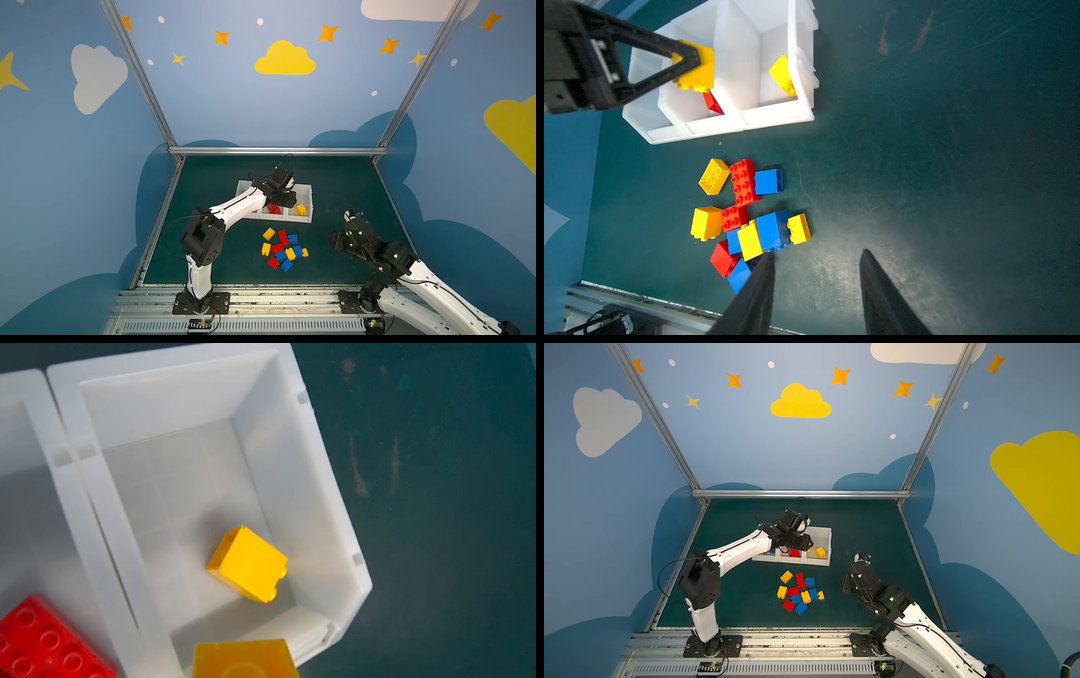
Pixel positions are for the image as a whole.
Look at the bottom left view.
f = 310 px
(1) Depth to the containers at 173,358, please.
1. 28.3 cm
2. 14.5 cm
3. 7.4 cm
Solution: 2. 14.5 cm
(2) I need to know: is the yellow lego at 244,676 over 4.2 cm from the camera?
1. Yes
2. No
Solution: 1. Yes
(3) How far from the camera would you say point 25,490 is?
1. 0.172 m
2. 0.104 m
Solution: 1. 0.172 m
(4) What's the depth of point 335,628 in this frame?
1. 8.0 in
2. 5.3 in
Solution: 1. 8.0 in
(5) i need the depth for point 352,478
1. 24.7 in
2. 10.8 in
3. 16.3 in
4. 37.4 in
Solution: 2. 10.8 in
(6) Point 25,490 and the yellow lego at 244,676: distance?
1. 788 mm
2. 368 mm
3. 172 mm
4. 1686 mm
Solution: 3. 172 mm
